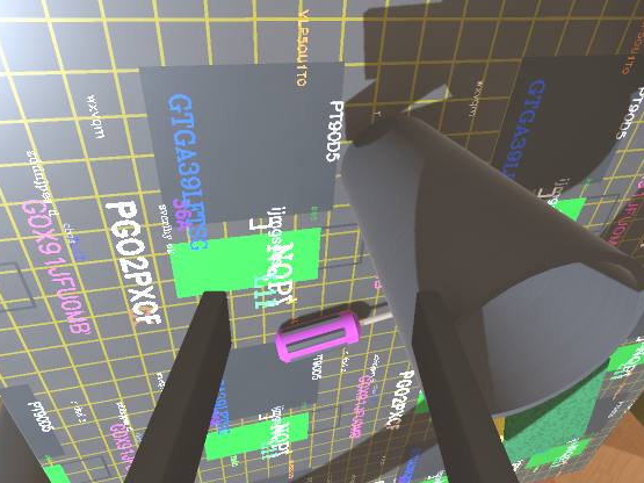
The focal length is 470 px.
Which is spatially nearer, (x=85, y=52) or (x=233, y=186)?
(x=85, y=52)

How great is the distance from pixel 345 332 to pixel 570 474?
7.513ft

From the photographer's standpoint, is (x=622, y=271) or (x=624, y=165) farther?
(x=624, y=165)

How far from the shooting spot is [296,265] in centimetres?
24.3

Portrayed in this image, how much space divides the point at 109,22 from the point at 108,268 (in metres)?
0.107

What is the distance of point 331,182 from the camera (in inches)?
8.58

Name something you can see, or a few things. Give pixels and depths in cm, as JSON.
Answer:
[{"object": "screwdriver", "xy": [322, 334], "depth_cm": 25.6}, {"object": "cup", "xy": [480, 253], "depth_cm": 12.3}]

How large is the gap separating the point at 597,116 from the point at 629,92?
18 millimetres

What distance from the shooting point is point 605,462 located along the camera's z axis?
1840 mm

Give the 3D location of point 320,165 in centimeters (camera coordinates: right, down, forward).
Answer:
(-0.1, -3.4, 21.1)

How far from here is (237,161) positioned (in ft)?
0.653

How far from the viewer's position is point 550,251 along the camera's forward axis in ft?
0.378

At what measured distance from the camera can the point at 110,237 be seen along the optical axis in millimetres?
205

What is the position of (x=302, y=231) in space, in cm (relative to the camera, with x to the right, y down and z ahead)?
(-1.0, -0.5, 23.1)

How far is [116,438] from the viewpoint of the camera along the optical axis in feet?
0.949

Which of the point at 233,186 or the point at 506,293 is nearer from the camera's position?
the point at 506,293

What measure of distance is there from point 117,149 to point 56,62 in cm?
3.6

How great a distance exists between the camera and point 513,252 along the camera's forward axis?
0.388ft
